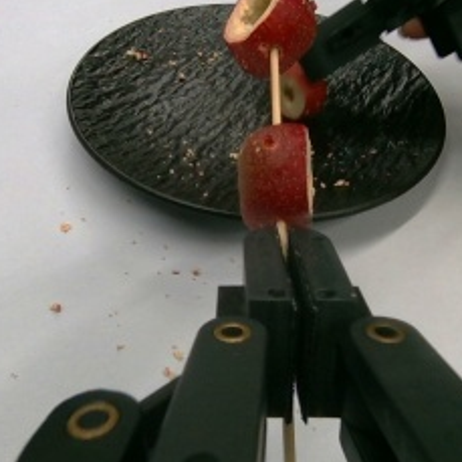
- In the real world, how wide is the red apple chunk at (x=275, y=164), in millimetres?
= 18
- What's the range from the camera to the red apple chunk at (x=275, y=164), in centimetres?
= 10.0
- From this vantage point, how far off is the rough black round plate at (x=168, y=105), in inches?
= 9.8
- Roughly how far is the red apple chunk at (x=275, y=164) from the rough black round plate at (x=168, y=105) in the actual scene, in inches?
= 6.6
